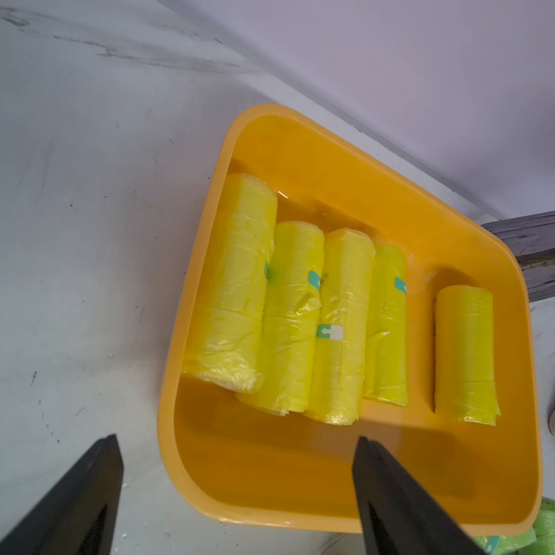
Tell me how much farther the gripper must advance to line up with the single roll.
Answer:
188 mm.
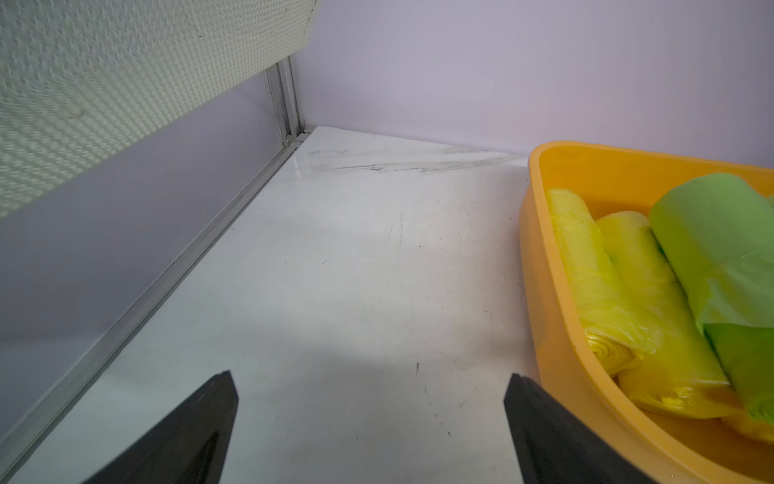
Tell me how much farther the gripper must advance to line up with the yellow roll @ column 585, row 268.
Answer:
84 mm.
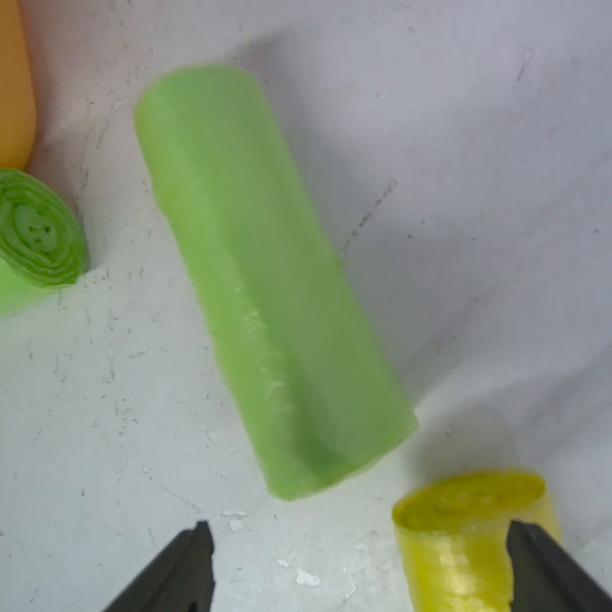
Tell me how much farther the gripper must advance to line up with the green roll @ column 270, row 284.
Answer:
59 mm.
